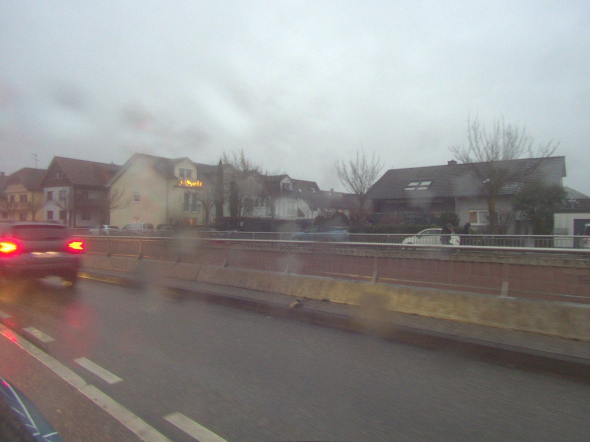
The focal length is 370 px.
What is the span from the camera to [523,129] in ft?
48.4

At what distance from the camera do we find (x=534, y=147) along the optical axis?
1351cm

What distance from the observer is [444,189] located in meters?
33.9

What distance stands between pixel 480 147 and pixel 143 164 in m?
37.2

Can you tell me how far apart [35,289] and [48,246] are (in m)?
0.87

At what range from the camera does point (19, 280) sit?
24.9 feet

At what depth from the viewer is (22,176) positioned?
2328 inches

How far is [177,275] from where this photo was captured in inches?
377

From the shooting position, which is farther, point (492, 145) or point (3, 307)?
point (492, 145)

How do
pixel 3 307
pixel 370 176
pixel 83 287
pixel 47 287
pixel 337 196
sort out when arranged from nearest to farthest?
1. pixel 3 307
2. pixel 47 287
3. pixel 83 287
4. pixel 370 176
5. pixel 337 196

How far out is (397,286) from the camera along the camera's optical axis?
14615 millimetres

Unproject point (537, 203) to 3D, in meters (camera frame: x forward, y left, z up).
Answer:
(25.24, -17.19, 1.21)

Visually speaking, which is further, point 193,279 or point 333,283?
point 333,283

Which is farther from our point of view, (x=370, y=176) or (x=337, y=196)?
(x=337, y=196)

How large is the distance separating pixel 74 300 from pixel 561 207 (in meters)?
31.4

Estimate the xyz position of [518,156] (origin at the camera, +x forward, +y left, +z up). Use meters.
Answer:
(13.71, -8.60, 2.40)

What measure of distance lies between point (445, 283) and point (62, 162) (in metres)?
55.6

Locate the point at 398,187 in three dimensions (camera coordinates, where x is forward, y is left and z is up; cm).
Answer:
(3791, -1085, 338)

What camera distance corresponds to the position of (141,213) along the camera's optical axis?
4281 cm

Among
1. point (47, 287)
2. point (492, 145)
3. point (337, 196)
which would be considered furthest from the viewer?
point (337, 196)

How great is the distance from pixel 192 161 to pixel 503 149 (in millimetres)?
35178

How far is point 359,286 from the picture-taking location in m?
15.7

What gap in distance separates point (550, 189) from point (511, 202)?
4341 mm
